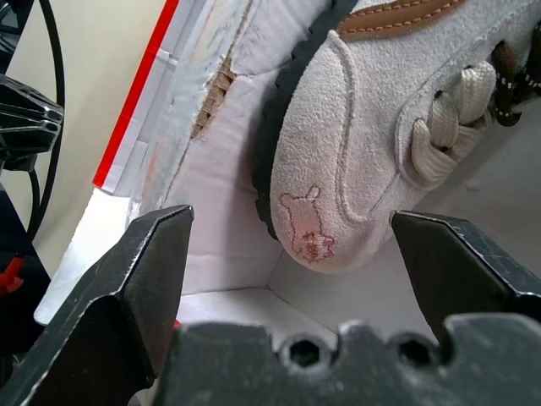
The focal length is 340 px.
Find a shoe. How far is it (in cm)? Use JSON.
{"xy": [395, 88], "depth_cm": 10.0}
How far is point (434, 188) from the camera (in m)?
0.132
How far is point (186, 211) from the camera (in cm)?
9.9
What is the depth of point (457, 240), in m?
0.073
